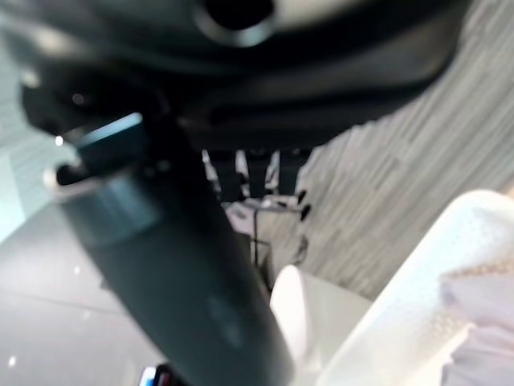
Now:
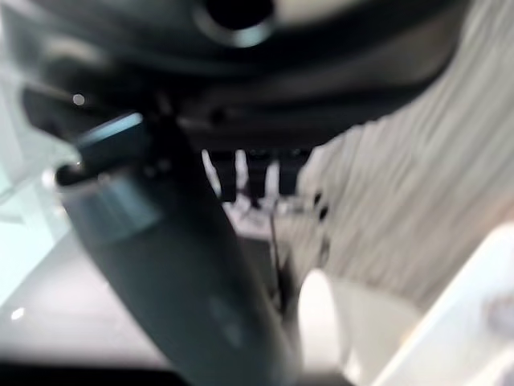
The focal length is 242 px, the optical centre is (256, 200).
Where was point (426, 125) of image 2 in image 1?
[410, 129]
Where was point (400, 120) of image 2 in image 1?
[386, 123]
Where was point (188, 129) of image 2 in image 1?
on the gripper
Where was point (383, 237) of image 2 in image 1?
[360, 237]
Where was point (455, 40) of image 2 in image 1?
on the gripper
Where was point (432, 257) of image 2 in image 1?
[404, 257]
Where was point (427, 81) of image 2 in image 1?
on the gripper
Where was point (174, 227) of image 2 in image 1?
on the gripper
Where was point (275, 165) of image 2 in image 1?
on the gripper
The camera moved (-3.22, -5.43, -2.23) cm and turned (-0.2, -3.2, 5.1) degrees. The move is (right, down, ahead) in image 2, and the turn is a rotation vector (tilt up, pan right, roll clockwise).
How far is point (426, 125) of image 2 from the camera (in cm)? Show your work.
In image 1: (410, 129)
Lens distortion: small
With the camera's turn undone = (410, 129) rotated by (0.2, 3.2, -5.1) degrees = (423, 111)
Parallax in y = 111 - 125 = -14 px
Pixels from centre = 111 - 200 = -89 px
Depth = (focal length * move down - pixels from centre * move ahead) / parallax = (242 * (-5.43) - (-89) * (-2.23)) / (-14) = (-1314.06 - 198.47) / (-14) = -1512.53 / (-14) = 108.0 cm
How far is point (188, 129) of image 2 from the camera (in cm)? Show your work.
In image 1: it moves with the camera, so can't triangulate
Estimated depth: about 8.8 cm
